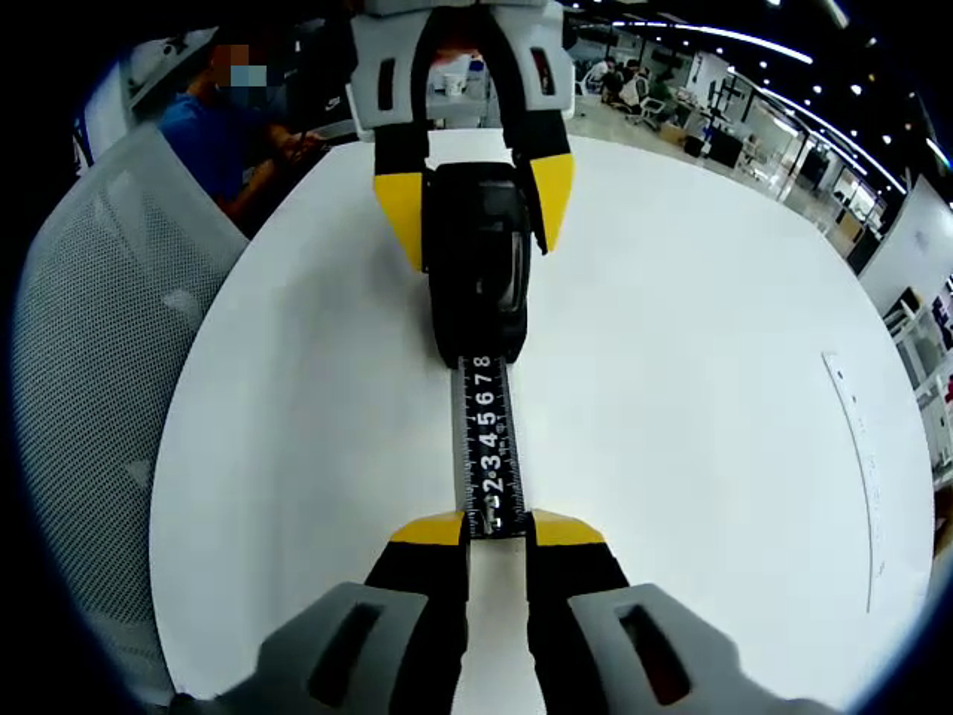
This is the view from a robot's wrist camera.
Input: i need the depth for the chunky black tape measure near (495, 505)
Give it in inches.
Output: About 4.5 in from the camera.
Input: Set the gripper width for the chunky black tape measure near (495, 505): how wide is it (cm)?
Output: Just about 2.2 cm.
